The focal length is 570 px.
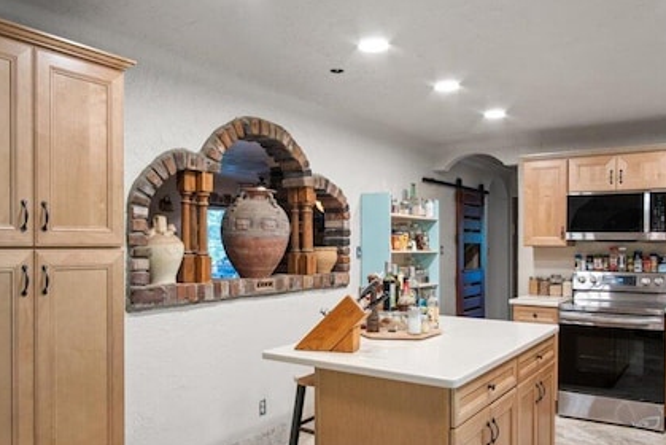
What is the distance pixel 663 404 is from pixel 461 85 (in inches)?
110

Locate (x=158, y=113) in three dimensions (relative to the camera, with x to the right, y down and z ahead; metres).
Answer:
(-0.94, -0.58, 3.13)

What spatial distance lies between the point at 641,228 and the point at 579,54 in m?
2.04

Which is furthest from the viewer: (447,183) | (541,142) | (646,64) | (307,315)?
(447,183)

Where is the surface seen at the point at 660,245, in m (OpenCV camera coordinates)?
(2.81, 0.20, 4.78)

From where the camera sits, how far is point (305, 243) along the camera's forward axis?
421 cm

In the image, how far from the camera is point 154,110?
3.11 metres

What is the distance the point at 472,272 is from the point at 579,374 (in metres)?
2.83

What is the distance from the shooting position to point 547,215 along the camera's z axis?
16.5ft

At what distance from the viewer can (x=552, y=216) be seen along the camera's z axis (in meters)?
4.99

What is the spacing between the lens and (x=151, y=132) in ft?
10.1

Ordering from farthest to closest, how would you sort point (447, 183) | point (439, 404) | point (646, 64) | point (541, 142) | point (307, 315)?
1. point (447, 183)
2. point (541, 142)
3. point (307, 315)
4. point (646, 64)
5. point (439, 404)

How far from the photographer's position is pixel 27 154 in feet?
7.13

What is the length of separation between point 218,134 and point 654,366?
11.7 feet

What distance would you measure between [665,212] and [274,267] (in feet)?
10.3

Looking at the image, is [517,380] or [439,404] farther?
[517,380]

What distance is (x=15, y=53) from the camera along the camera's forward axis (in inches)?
84.7

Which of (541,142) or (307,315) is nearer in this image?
(307,315)

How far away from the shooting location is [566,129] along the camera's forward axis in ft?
16.9

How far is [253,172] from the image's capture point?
21.0 ft

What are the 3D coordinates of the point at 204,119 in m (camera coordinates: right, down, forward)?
(-0.75, -0.60, 3.40)

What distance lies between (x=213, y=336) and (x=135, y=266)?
723mm

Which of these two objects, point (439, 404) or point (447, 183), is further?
point (447, 183)
